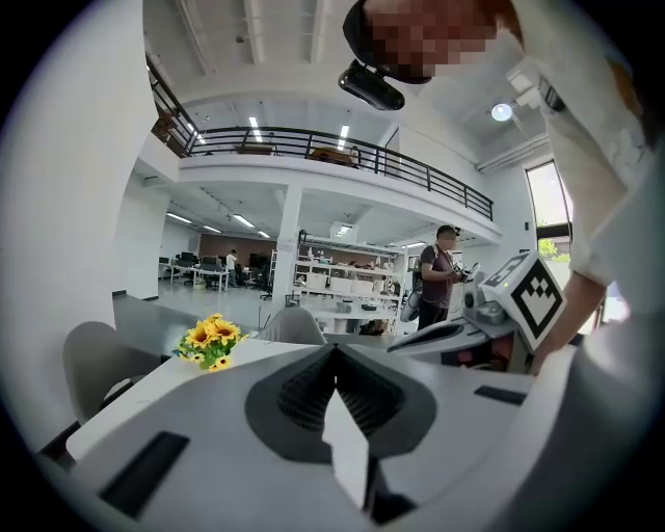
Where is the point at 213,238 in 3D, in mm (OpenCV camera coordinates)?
(-5205, -1206, 5782)

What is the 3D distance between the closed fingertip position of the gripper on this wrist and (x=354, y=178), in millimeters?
2745

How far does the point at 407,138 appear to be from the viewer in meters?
2.999

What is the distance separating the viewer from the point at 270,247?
6.178 meters

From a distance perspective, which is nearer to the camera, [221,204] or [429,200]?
[429,200]

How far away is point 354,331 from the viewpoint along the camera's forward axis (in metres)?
2.793

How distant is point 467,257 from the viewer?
4.077m

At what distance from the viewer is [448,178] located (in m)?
2.876

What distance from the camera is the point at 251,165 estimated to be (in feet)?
7.349

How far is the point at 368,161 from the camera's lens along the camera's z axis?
278.7 centimetres

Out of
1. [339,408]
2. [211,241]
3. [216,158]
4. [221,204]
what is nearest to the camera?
[339,408]

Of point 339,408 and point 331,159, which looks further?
point 331,159

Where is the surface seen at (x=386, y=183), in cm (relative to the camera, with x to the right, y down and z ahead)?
(89.4, -142.7, 244.6)

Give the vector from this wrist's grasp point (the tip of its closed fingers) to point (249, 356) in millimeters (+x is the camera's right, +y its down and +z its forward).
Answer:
(-323, 287, 391)

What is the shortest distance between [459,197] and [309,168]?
3.488m

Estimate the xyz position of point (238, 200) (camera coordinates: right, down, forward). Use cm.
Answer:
(-239.8, -166.9, 342.8)

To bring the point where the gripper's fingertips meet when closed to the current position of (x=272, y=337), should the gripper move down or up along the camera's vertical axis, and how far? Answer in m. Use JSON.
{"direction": "down", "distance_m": 0.416}

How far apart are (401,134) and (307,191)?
9.584 feet

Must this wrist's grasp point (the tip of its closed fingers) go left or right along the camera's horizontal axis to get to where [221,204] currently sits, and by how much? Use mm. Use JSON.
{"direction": "left", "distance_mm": 3203}

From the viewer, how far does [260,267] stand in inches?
239.10

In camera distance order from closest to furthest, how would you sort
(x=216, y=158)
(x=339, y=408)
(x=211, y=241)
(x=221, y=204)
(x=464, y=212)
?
1. (x=339, y=408)
2. (x=216, y=158)
3. (x=464, y=212)
4. (x=221, y=204)
5. (x=211, y=241)

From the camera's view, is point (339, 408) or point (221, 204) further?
point (221, 204)

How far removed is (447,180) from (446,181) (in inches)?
2.87

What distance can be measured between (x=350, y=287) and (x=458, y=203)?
3165 millimetres

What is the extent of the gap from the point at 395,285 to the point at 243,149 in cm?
411.3

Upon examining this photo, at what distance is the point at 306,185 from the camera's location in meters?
2.374

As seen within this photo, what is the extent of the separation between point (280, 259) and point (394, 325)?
2.334m
